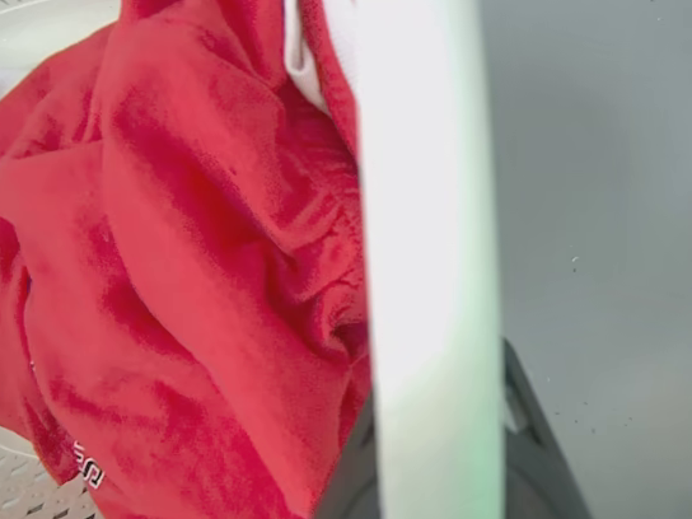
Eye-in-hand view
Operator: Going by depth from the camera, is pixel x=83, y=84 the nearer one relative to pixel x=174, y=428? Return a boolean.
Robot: False
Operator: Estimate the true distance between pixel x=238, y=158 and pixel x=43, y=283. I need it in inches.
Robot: 3.2 inches
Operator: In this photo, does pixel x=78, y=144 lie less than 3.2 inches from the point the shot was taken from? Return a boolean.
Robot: False
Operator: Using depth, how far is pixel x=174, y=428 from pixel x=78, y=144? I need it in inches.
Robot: 3.4 inches
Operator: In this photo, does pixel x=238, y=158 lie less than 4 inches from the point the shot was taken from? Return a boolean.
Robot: False
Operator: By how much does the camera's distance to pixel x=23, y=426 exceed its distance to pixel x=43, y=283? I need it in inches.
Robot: 2.2 inches
